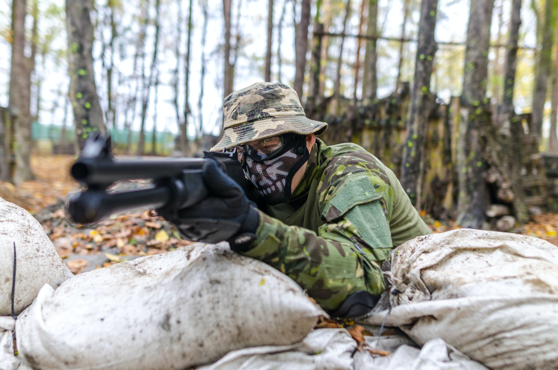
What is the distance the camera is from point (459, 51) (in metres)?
23.6

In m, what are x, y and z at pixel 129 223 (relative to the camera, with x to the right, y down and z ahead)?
(-2.09, 0.53, 4.57)

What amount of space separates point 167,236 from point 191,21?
13.3m

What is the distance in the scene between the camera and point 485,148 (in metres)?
5.74

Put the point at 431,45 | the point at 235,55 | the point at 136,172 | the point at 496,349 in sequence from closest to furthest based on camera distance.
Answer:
the point at 136,172 < the point at 496,349 < the point at 431,45 < the point at 235,55

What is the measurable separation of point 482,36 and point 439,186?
9.81 ft

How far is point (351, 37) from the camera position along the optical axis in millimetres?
7117

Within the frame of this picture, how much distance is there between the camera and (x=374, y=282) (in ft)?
5.27

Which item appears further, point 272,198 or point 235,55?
point 235,55

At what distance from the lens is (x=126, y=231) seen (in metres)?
4.34

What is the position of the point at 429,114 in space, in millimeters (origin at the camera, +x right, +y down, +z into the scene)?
(2663, -1251, 5785)

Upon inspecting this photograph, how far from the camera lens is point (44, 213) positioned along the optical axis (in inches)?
188

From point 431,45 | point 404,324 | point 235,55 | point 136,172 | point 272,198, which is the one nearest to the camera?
point 136,172

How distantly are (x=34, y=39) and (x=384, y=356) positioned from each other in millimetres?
20485

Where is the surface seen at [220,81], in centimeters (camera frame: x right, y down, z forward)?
(-454, -799, 2530)

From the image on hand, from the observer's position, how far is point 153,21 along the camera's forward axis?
19.9 meters

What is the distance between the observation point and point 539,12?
15.9 m

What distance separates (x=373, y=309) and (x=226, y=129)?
147cm

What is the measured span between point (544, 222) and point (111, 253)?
25.3 feet

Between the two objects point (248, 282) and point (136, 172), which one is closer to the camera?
point (136, 172)

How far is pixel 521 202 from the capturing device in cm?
614

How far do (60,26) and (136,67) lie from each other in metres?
5.10

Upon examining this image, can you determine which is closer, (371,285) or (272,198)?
(371,285)
